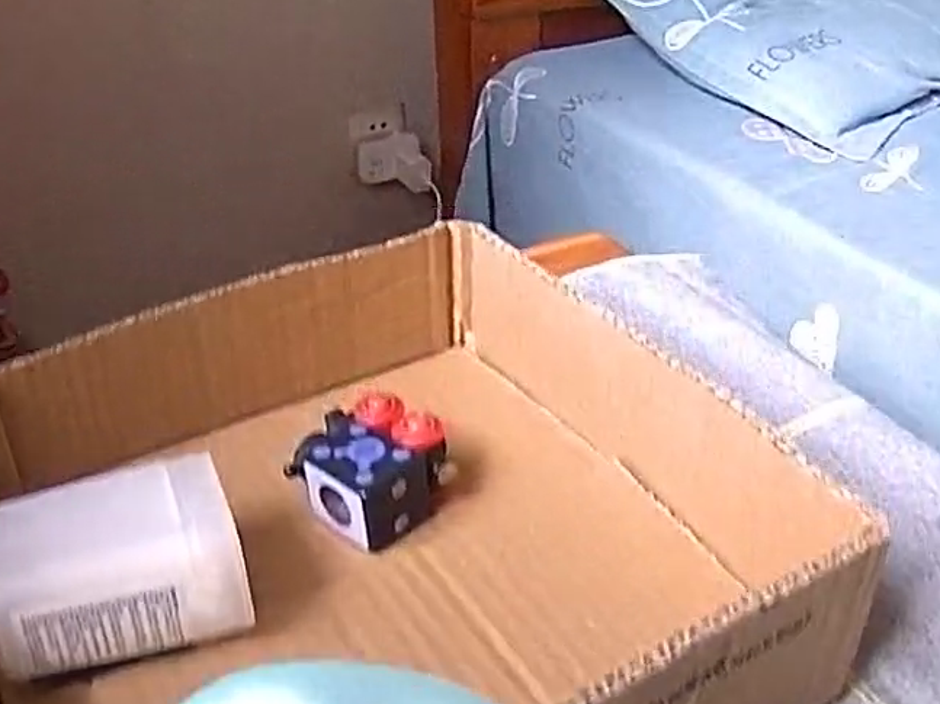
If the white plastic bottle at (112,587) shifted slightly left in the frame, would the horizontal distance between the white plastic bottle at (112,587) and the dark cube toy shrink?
No.

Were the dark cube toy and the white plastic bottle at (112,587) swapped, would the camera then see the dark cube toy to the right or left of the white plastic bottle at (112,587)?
Left.

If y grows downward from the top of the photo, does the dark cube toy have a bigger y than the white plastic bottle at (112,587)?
No.

